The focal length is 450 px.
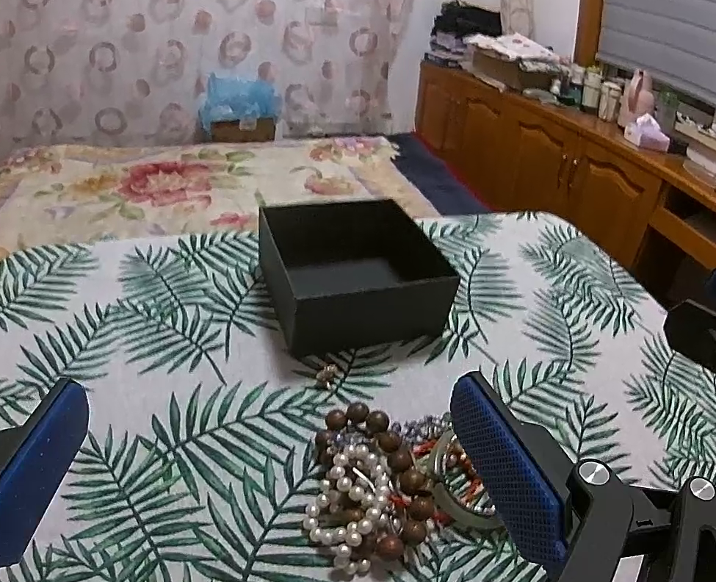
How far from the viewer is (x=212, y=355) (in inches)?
12.26

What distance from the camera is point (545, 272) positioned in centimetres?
46.1

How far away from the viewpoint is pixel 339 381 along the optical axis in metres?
0.311

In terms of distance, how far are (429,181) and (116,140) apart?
1515 millimetres

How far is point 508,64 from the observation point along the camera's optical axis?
165.9cm

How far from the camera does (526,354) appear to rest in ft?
1.170

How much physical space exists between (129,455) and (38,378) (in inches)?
3.91

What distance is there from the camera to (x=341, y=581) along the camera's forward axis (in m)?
0.199

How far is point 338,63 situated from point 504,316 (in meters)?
2.031

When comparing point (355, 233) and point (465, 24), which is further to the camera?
point (465, 24)

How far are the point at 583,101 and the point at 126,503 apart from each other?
2.057 metres

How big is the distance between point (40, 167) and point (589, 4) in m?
2.300

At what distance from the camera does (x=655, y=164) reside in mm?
1145

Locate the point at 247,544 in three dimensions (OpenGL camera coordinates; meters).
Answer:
(-0.051, -0.135, -0.207)

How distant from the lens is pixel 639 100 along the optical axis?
4.391 feet

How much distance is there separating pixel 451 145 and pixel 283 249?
6.420 feet

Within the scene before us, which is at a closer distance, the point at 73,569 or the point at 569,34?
the point at 73,569

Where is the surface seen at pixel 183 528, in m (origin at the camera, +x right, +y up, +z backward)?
(-0.086, -0.130, -0.206)

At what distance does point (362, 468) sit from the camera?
235 millimetres

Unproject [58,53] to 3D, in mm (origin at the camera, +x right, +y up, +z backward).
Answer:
(-1318, 1077, -1502)

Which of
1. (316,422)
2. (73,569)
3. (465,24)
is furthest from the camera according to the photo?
(465,24)

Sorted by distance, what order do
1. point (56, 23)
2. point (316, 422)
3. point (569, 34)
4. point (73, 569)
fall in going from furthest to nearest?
point (569, 34) → point (56, 23) → point (316, 422) → point (73, 569)

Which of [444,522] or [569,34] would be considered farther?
[569,34]
